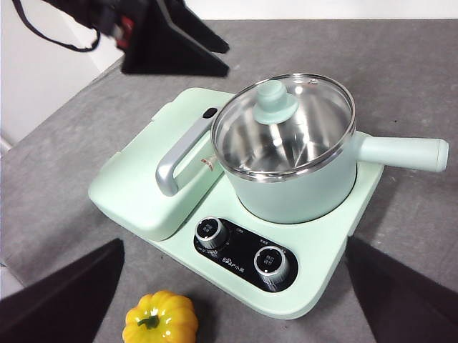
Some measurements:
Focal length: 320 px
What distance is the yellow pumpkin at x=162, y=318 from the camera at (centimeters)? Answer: The depth is 34.7 centimeters.
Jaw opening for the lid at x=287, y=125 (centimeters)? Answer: Approximately 10.3 centimeters.
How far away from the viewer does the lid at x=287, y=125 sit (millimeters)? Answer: About 349 millimeters.
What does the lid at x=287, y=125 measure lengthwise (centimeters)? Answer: It's 15.4 centimeters long.
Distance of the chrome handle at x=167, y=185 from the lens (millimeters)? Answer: Estimated at 397 millimeters.
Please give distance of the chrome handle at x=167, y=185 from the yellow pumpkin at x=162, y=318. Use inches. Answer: Roughly 5.9 inches in a straight line.
